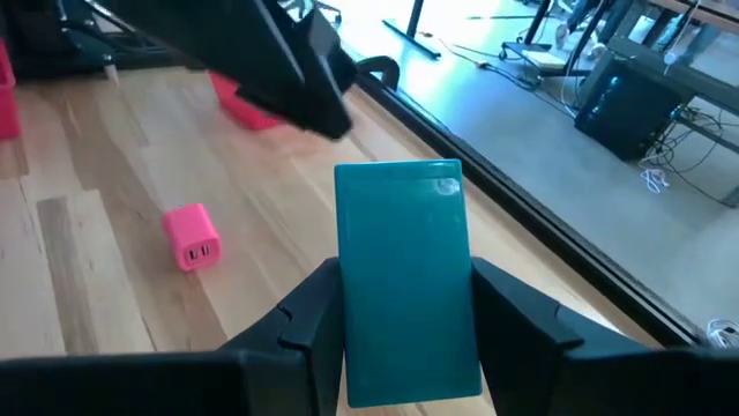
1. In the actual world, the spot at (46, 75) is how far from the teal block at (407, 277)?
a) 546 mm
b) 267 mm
a
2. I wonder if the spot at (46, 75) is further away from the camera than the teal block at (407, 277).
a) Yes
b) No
a
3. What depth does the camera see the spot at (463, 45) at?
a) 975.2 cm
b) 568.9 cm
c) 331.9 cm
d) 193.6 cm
c
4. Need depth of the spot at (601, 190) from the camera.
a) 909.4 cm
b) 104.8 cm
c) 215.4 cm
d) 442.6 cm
c
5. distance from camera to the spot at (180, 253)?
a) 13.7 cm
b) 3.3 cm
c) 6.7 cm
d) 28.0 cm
d
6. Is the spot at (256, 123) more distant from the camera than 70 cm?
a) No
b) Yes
a
